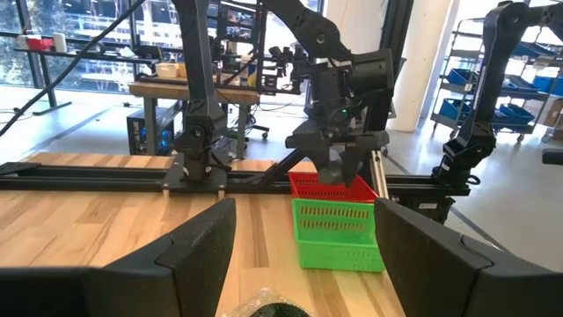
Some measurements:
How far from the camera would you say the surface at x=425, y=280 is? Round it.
0.07 m.
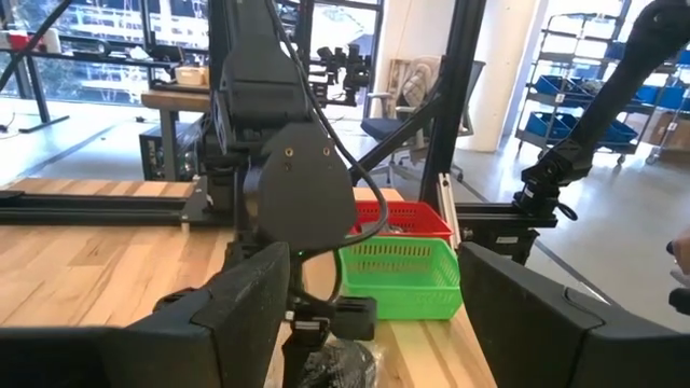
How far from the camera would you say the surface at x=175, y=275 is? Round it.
0.45 m.
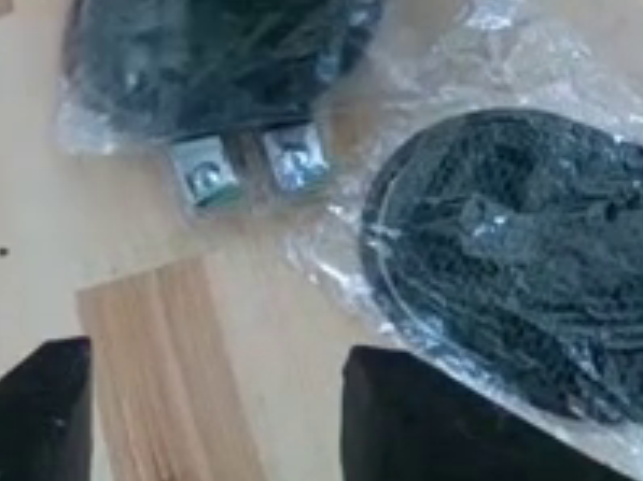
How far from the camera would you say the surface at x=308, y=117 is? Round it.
0.29 m.
